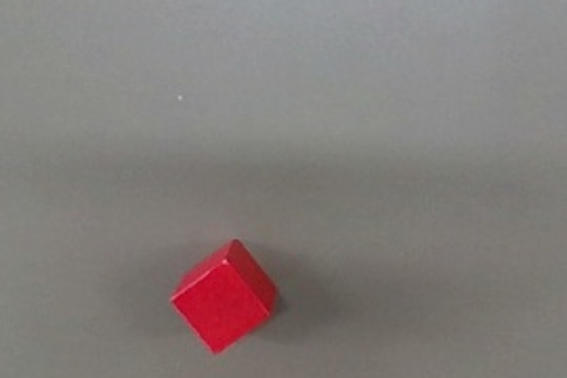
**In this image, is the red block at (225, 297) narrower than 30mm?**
Nope

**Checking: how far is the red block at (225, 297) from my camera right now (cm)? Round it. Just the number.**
53

